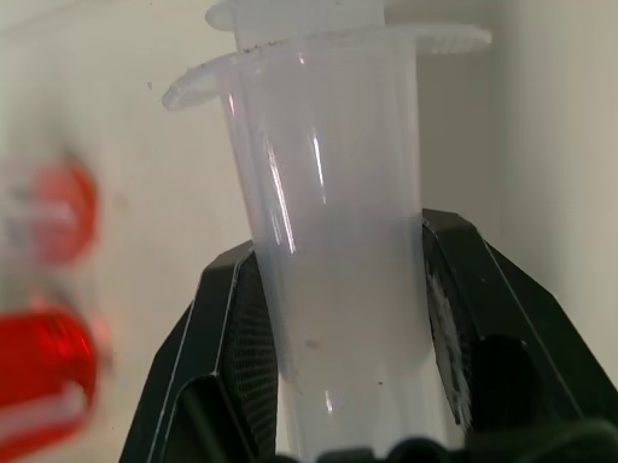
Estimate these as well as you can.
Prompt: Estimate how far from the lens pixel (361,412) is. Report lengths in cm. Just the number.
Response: 9.1

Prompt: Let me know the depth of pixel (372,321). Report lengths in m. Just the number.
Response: 0.085

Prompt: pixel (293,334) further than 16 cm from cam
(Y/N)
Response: N.

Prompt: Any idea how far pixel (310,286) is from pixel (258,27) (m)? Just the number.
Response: 0.044

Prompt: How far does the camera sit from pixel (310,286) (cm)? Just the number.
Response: 8.4

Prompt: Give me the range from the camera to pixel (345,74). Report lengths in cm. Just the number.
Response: 7.4

